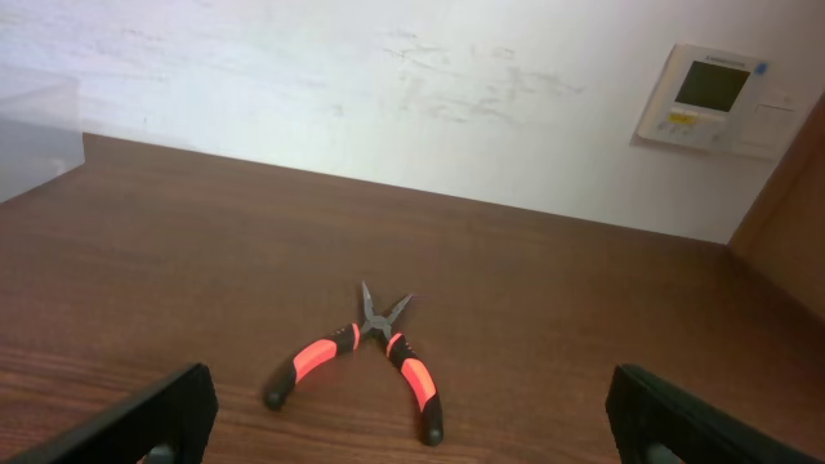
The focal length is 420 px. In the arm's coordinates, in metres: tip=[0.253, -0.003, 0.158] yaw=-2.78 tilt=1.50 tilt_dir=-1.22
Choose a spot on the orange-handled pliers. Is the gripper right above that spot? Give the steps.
Orange-handled pliers: at (339, 343)
Spot straight below the gripper: below the image
Offset right in the image: about -0.025 m
Offset up in the image: about 0.169 m
Image right, in the arm's axes = (cos(yaw), sin(yaw)) = (cos(-2.78), sin(-2.78)) = (-0.935, -0.354)
Image up, in the arm's axes = (-sin(yaw), cos(yaw)) = (0.354, -0.935)
Move = offset right * image right + offset up * image up = -0.025 * (-0.935, -0.354) + 0.169 * (0.354, -0.935) = (0.083, -0.149) m
New position = tip + move = (0.253, -0.003) + (0.083, -0.149) = (0.336, -0.152) m
Length of the move = sqrt(0.083^2 + (-0.149)^2) = 0.171 m
Lined up (within 0.02 m)? 0.171 >= 0.02, so no
